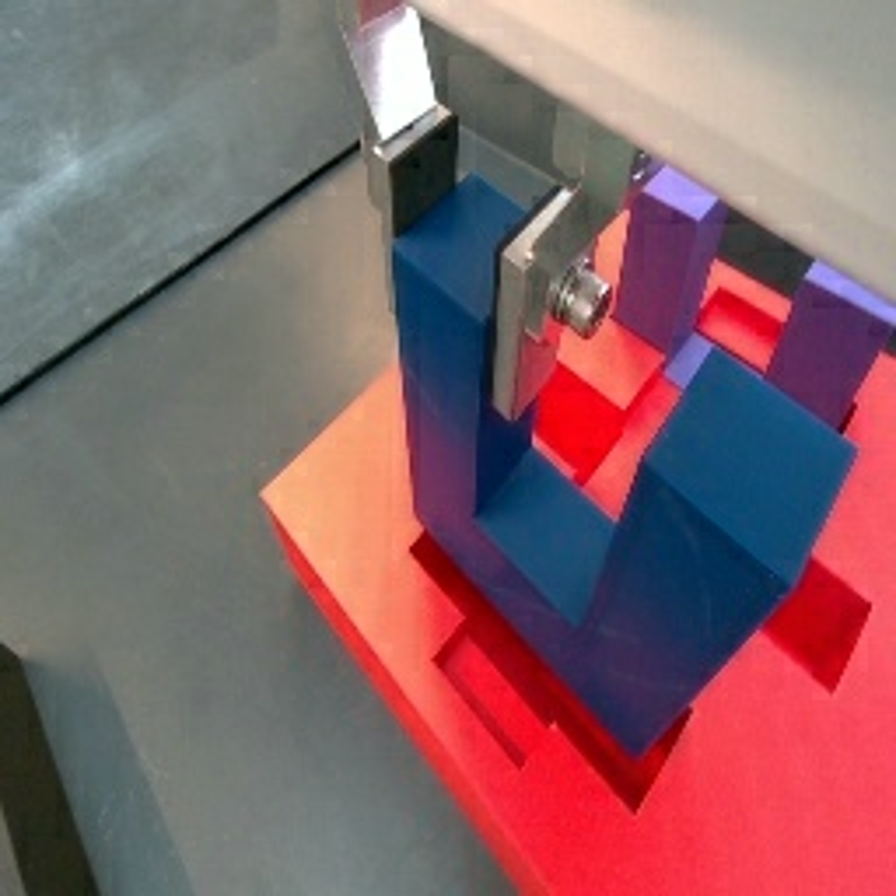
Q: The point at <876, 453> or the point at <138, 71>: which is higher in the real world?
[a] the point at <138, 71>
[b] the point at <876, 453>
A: a
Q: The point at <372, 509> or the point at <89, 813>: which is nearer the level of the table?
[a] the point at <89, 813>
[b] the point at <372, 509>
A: a
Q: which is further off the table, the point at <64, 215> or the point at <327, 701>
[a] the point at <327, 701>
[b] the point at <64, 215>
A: b
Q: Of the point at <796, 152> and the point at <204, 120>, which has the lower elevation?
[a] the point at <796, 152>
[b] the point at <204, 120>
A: b
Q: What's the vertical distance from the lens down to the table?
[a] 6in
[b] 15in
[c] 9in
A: c
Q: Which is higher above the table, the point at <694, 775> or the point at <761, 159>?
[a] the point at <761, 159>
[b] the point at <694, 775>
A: a
